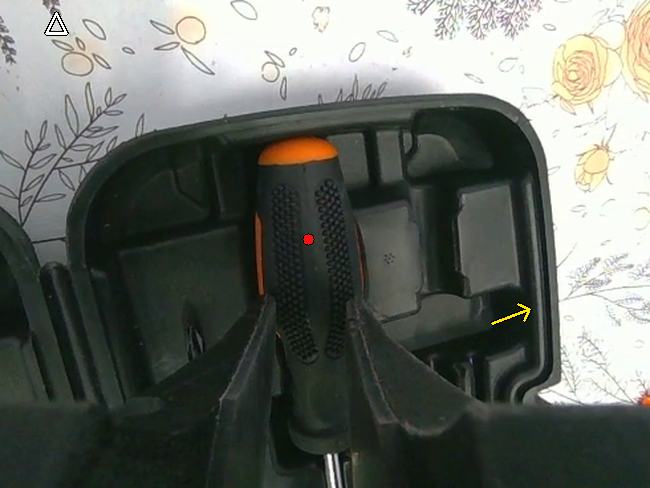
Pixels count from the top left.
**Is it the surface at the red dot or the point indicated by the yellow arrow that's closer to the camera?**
surface at the red dot

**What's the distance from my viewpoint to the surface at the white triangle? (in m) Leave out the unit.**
0.142

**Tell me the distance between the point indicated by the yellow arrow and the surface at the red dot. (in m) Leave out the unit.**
0.089

